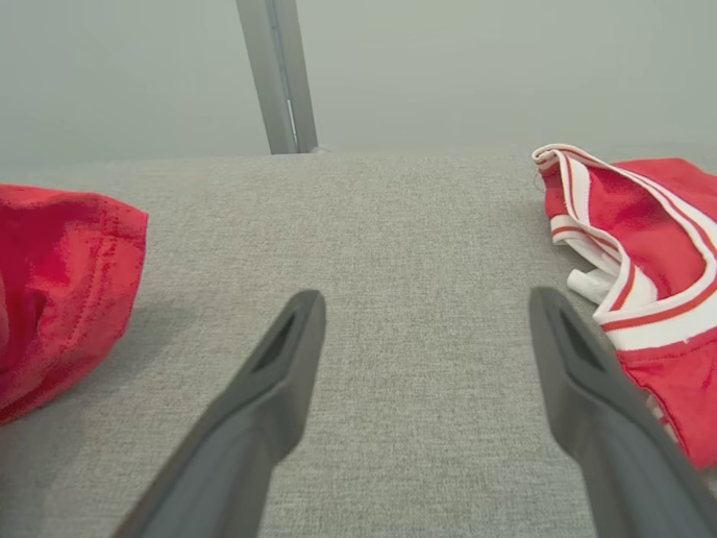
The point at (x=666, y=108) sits 64.6 centimeters from the camera.
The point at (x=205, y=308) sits 26.9 centimeters from the camera.
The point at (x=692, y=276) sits 21.1 centimeters from the camera.
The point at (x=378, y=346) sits 23.7 centimeters from the camera.
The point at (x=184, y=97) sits 69.0 centimeters from the camera.
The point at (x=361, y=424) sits 20.6 centimeters from the camera.
